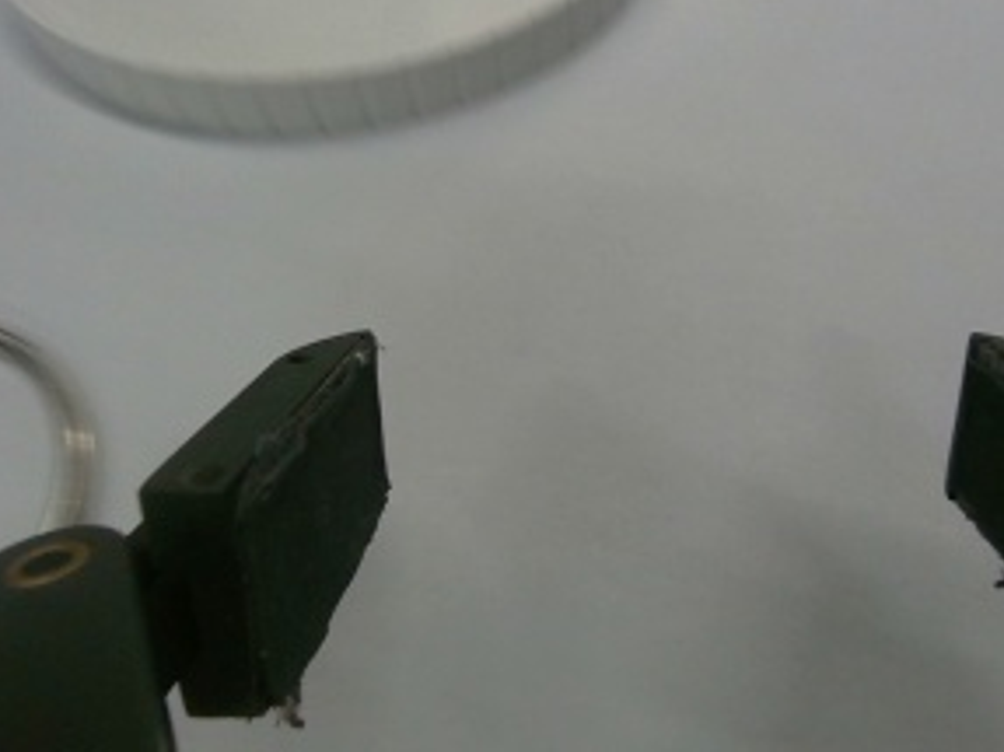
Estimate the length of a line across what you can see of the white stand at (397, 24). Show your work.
True size ≈ 12.6 cm
Edges: (29, 24), (599, 24)
Apparent size = 599 − 29 = 570 px
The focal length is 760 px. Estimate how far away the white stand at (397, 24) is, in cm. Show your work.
Distance = focal length × true size / apparent size = 760 × 12.6 / 570 = 16.8 cm
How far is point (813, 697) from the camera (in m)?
0.112
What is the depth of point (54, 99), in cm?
17.0
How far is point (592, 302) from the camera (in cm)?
14.6
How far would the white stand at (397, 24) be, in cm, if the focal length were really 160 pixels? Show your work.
Distance = focal length × true size / apparent size = 160 × 12.6 / 570 = 3.5 cm
